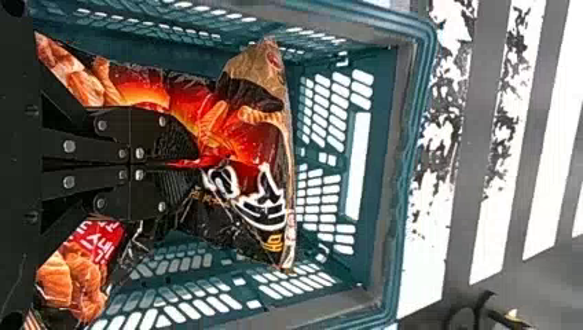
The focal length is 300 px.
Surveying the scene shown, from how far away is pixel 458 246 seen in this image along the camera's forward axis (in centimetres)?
192.8

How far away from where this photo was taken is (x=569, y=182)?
2.62 m

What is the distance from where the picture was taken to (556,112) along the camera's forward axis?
2255 millimetres

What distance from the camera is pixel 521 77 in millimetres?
1935

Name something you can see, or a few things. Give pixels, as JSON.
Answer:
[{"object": "red-and-black bag", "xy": [252, 147]}, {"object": "crate", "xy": [395, 165]}]

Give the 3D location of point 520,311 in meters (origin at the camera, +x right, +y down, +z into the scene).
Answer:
(2.012, 1.303, 2.600)

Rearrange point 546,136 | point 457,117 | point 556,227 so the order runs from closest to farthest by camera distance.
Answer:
point 457,117
point 546,136
point 556,227

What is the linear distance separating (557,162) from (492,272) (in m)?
1.09

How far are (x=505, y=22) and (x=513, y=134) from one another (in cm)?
72.9

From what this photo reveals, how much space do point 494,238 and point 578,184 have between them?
1.34m

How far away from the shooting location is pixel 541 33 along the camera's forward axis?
1957 mm

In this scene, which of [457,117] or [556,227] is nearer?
[457,117]

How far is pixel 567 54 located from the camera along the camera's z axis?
2.17 meters

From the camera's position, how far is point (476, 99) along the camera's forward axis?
5.704 ft

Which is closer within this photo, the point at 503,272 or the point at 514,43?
the point at 514,43

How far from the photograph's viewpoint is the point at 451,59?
5.148 feet

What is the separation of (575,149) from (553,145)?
1.431 ft

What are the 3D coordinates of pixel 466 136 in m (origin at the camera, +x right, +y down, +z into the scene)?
(1.039, -0.159, 1.759)
